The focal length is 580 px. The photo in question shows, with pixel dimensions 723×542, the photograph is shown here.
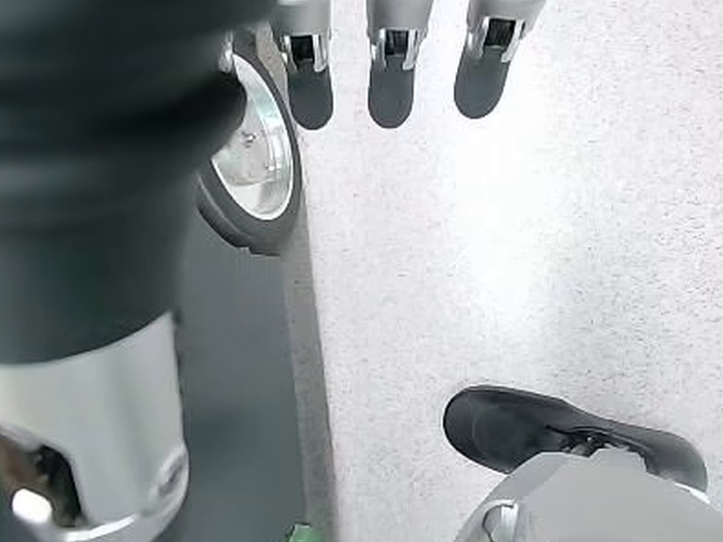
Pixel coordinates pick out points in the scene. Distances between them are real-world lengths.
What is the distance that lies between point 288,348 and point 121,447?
0.409 metres

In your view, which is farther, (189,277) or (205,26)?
(189,277)

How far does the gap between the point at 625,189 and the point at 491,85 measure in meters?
0.357

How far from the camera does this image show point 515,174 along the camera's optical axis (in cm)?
50.7

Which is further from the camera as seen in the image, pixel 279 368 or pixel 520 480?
pixel 279 368

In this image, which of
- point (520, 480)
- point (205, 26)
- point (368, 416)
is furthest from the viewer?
point (368, 416)

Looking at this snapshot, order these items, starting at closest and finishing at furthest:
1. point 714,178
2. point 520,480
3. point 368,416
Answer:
point 520,480 → point 714,178 → point 368,416

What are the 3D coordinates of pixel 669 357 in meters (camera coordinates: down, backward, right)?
(0.065, -0.459, 0.230)

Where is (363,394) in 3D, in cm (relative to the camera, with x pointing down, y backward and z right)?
(11.1, -52.4, 0.1)

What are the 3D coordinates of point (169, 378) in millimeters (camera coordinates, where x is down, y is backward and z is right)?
(16, -84, -29)

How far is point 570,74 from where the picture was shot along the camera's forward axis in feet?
1.646

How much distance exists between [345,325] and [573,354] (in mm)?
193

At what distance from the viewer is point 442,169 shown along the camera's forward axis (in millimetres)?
527

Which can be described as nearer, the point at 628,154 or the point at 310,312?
the point at 628,154

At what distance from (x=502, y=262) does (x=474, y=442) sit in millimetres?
150

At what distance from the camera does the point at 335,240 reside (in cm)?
54.8

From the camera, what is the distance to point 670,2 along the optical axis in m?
0.480

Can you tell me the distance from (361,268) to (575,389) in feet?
0.666

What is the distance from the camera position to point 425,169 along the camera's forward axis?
0.532 m

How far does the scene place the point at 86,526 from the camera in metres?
0.085

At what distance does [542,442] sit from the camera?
1.458 feet

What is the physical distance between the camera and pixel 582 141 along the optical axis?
493 millimetres

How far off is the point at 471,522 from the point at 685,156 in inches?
14.86
